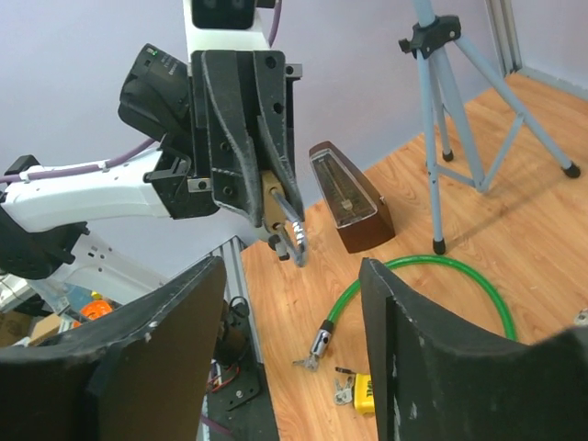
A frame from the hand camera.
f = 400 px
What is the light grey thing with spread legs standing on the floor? It looks like a tripod or a similar stand.
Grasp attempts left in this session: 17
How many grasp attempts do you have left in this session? I have 17 grasp attempts left in this session.
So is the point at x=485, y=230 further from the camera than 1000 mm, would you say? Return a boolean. false
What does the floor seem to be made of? It seems to be made of wood, or something with a wood-like finish.
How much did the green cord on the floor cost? I can't tell from the photo what it cost.
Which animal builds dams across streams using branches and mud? Beavers build dams across streams using branches and mud.
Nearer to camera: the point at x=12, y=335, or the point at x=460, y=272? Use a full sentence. From the camera's viewpoint, the closer of the point at x=12, y=335 and the point at x=460, y=272 is the point at x=460, y=272.
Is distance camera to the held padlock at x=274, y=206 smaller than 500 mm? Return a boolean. true
